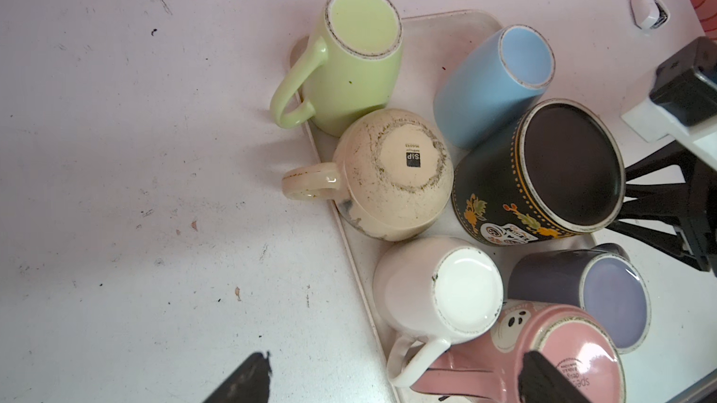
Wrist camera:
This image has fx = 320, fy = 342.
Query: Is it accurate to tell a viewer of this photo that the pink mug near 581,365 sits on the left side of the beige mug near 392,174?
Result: No.
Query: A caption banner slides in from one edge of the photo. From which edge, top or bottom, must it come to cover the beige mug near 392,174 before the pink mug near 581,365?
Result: Top.
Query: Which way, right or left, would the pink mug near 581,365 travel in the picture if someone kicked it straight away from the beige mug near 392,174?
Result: Right.
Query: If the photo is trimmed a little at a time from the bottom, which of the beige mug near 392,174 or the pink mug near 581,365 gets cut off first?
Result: The pink mug.
